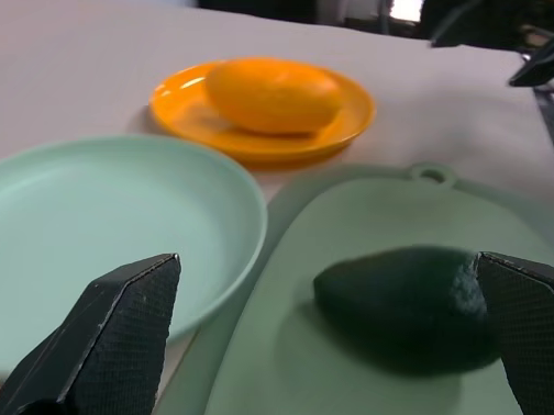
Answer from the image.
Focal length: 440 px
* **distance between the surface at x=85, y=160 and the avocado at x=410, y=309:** 245 millimeters
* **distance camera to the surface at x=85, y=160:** 310 millimeters
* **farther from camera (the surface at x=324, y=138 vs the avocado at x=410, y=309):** the surface at x=324, y=138
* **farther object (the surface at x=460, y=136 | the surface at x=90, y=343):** the surface at x=460, y=136
